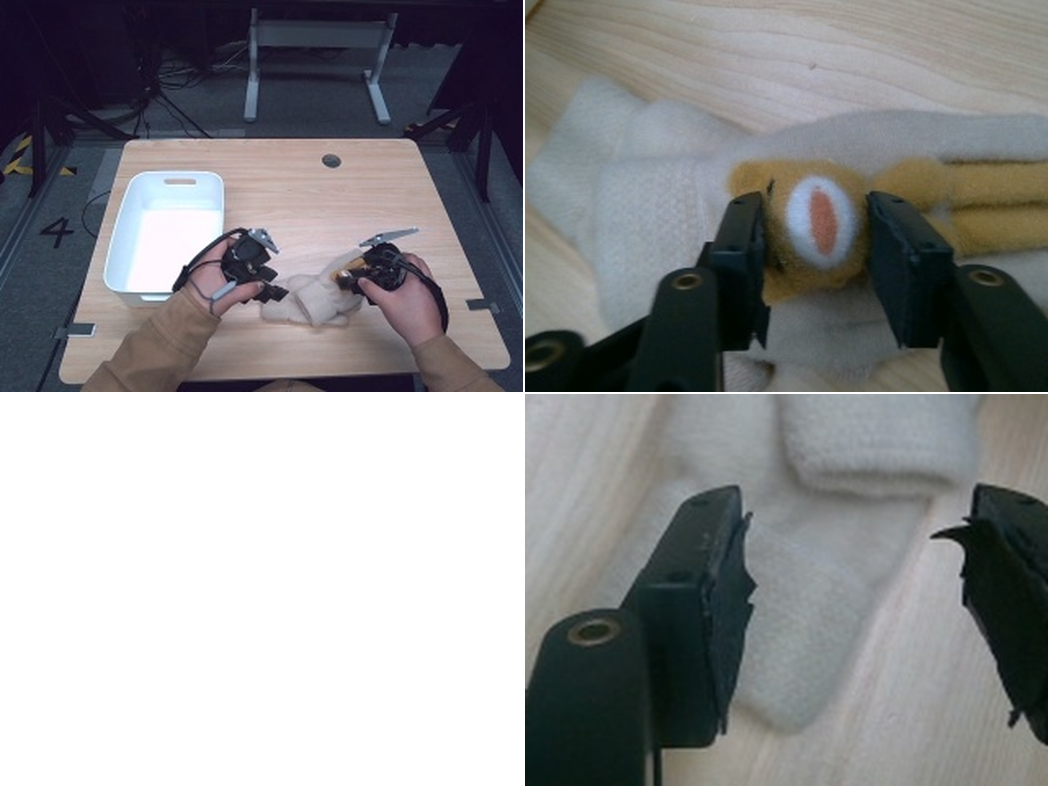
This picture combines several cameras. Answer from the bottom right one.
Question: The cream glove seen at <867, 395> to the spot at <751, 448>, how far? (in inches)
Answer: approx 1.5 in

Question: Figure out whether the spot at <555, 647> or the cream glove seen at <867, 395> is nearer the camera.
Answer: Closer: the spot at <555, 647>

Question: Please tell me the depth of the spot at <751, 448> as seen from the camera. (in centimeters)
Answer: I'd say 16.7 cm.

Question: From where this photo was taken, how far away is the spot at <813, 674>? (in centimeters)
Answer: Roughly 18.0 cm.

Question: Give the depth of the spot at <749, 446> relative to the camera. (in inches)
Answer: Roughly 6.6 in from the viewpoint.

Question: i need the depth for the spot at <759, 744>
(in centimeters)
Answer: I'd say 18.4 cm.

